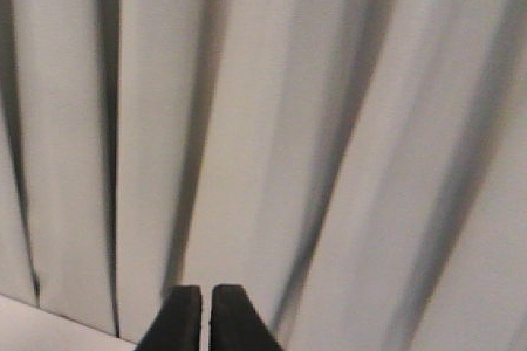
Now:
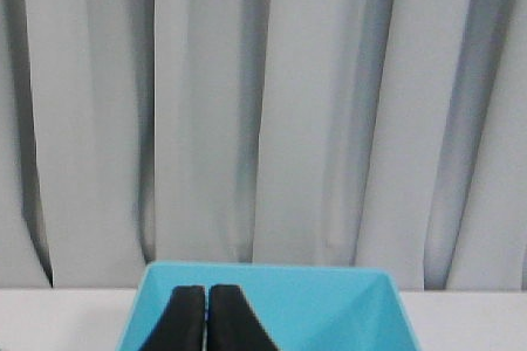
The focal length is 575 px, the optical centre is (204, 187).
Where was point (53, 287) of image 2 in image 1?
out of view
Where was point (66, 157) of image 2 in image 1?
[214, 262]
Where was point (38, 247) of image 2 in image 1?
hidden
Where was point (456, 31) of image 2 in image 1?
out of view
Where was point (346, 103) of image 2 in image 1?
out of view
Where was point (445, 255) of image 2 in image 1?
out of view
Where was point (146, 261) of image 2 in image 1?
out of view
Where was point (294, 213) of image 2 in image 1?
out of view
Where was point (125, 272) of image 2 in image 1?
out of view
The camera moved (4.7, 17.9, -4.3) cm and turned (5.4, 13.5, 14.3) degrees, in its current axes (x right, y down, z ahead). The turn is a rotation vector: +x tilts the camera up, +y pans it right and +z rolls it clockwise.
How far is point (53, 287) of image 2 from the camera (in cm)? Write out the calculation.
In image 1: out of view, so can't triangulate
Depth ≈ 72.3 cm
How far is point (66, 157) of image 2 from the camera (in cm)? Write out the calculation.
In image 1: (214, 262)
Lens distortion: small
Without the rotation = (214, 262) rotated by (-5.4, -13.5, -14.3) degrees = (103, 332)
Disparity in y = 332 - 157 = 175 px
Pixels from centre = 332 - 187 = 145 px
Depth = (focal length * move down - pixels from centre * move ahead) / disparity = (575 * 17.9 - 145 * (-4.3)) / 175 = (10292.5 - (-623.5)) / 175 = 10916 / 175 = 62.4 cm
